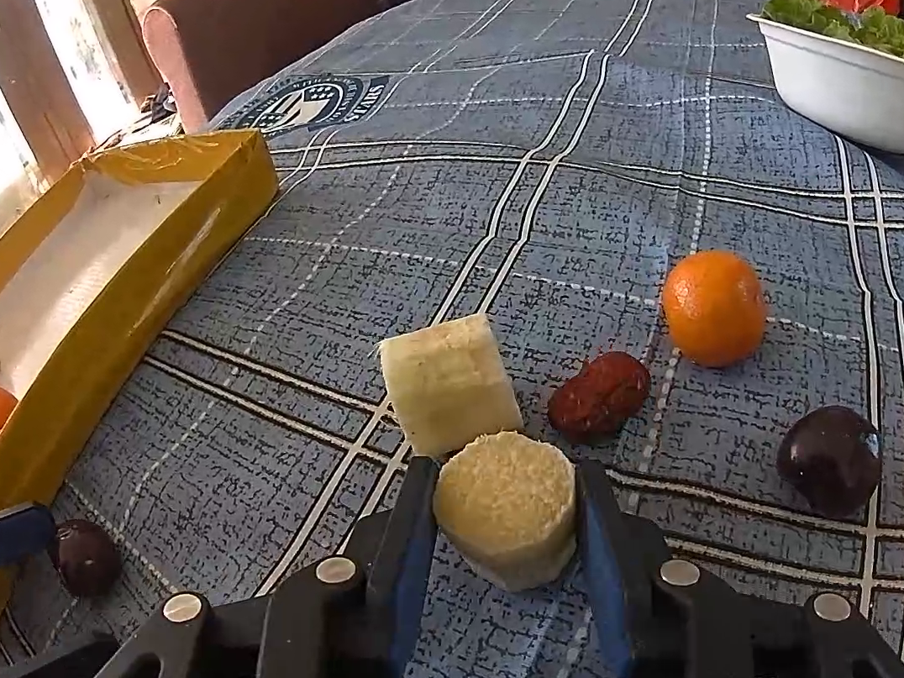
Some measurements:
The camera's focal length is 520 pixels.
depth of the pale round cane chunk at (507, 516) (meters) = 0.103
nearer the camera, the brown armchair at (257, 3) or the red date at (599, 394) = red date
Euclidean distance the pale round cane chunk at (507, 516) to the brown armchair at (257, 3) (meters) = 1.521
the red date at (599, 394) - width (meters) = 0.019
the red date at (599, 394) length (meters) = 0.030
